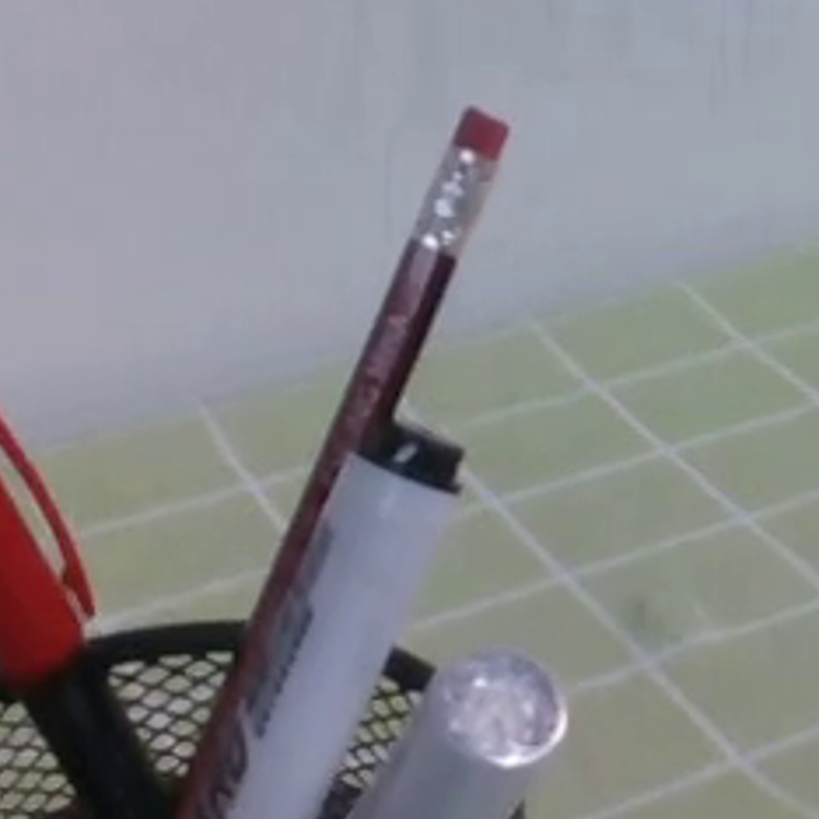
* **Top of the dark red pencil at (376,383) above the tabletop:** 164 mm
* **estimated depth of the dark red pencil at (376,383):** 283 mm
